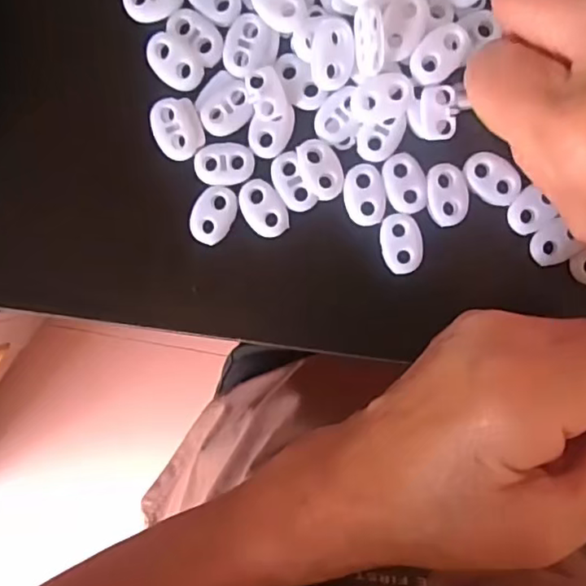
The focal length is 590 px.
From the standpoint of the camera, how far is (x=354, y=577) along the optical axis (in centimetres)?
21.4

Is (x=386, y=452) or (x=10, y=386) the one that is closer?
(x=386, y=452)

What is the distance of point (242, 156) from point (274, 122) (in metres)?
0.017

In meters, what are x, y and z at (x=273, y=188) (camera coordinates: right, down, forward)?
(-0.007, -0.039, 0.225)

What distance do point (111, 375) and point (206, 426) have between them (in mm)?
742

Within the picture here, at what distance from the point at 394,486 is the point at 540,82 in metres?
0.122

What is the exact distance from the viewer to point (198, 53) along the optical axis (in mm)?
225

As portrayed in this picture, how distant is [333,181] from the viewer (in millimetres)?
225

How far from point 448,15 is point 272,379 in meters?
0.258

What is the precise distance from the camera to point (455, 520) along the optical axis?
0.530ft

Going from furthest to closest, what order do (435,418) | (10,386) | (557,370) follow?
(10,386), (435,418), (557,370)

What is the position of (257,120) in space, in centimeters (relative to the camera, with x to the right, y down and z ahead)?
(-1.3, -6.3, 22.3)

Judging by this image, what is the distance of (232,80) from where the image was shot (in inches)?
8.85

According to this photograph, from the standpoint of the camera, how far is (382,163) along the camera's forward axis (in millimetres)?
223

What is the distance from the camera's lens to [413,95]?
0.711ft

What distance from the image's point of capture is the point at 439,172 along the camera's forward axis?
0.722ft

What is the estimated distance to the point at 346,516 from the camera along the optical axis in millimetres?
184

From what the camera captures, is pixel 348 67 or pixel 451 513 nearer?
pixel 451 513

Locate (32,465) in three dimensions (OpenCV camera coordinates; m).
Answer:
(-0.500, 0.335, 1.132)

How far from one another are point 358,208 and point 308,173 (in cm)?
2.3

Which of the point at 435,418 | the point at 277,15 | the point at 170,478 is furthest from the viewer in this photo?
the point at 170,478

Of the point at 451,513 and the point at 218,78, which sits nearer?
the point at 451,513

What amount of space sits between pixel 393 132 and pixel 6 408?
1019 millimetres
